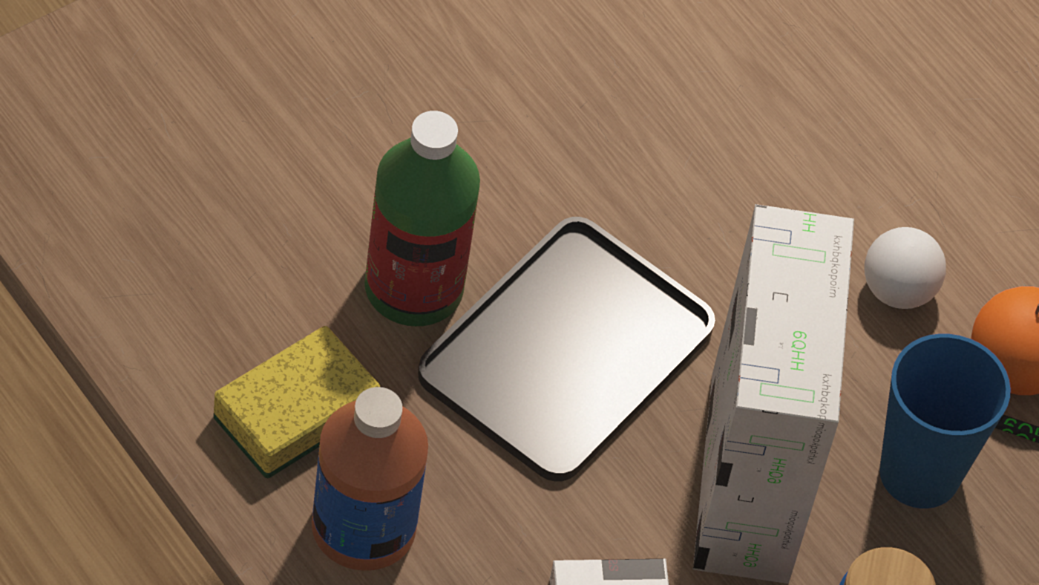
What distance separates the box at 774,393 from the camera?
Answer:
roughly 2.43 m
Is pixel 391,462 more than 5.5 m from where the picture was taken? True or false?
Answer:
false
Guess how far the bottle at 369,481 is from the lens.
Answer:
roughly 2.48 m
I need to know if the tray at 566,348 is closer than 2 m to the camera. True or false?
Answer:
false
